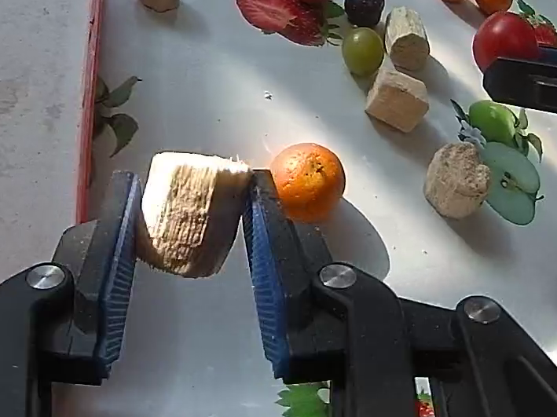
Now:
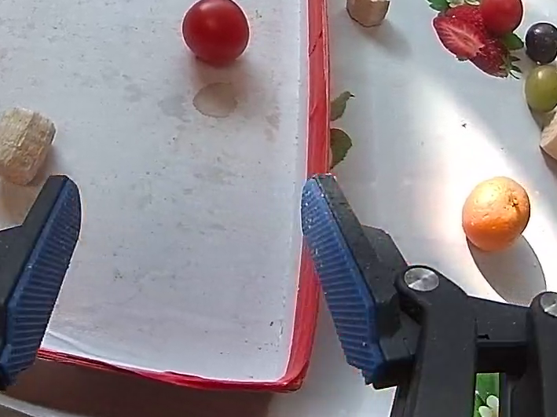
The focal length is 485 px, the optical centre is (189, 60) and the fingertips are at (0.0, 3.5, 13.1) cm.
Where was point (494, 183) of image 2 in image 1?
[294, 150]
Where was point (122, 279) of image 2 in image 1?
out of view
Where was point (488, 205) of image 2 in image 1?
[288, 173]
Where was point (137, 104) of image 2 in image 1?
out of view
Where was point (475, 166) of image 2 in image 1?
[281, 136]
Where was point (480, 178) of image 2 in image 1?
[281, 147]
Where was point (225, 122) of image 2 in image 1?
[5, 117]
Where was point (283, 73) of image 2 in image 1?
[66, 65]
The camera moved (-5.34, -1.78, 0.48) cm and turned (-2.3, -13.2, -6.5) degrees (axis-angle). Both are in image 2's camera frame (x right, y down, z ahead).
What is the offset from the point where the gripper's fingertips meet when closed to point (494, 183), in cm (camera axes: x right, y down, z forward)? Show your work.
Match in image 1: (294, 150)
Lens distortion: too large to triangulate
Depth ≈ 18.4 cm
Right of the camera ≈ 13.9 cm
Down from the camera ≈ 5.6 cm
From the fingertips = (right, down, depth) − fingertips = (13.9, 5.6, 18.4) − (0.0, 3.5, 13.1) = (13.9, 2.1, 5.3) cm
Would the fingertips close on that exact spot? no
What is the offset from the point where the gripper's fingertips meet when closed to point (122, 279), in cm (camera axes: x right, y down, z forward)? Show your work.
Match in image 1: out of view, so can't triangulate
Depth ≈ 17.5 cm
Right of the camera ≈ -2.6 cm
Down from the camera ≈ 8.6 cm
From the fingertips = (right, down, depth) − fingertips = (-2.6, 8.6, 17.5) − (0.0, 3.5, 13.1) = (-2.6, 5.1, 4.4) cm
Would the fingertips close on that exact spot? no
